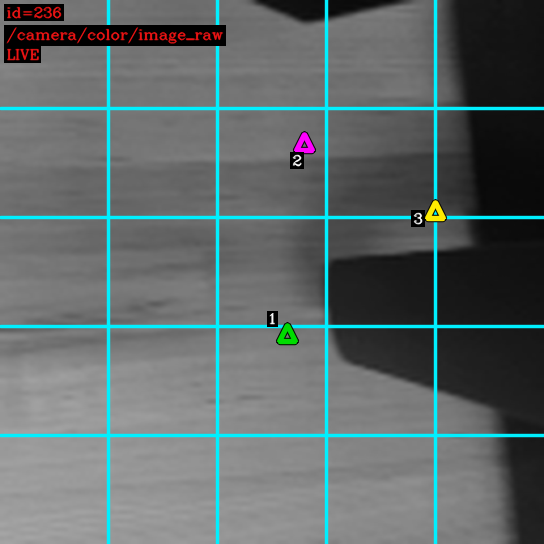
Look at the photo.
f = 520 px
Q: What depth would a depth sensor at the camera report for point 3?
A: ~220 mm
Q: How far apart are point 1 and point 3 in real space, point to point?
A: ~70 mm
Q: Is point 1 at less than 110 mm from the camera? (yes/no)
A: no
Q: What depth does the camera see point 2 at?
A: ~215 mm
